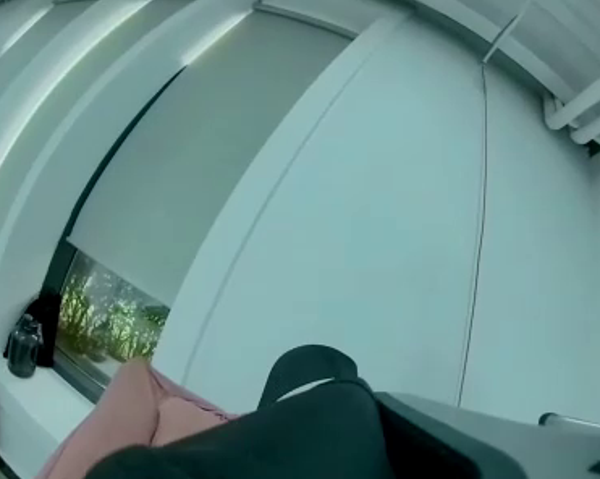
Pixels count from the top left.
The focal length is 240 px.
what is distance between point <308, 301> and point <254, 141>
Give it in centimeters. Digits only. 68.6
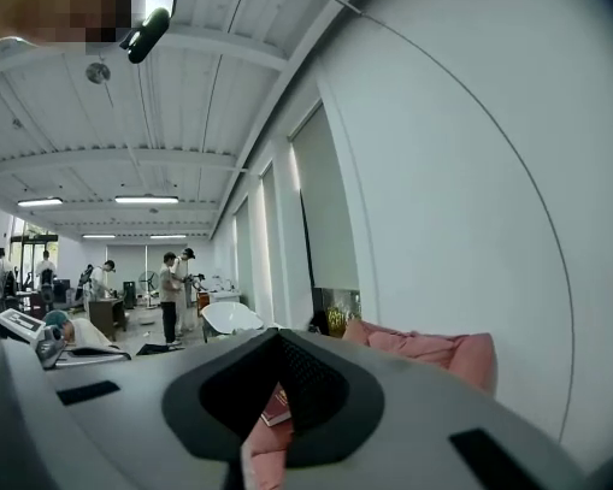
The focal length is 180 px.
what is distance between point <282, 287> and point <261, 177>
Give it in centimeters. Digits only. 161.2
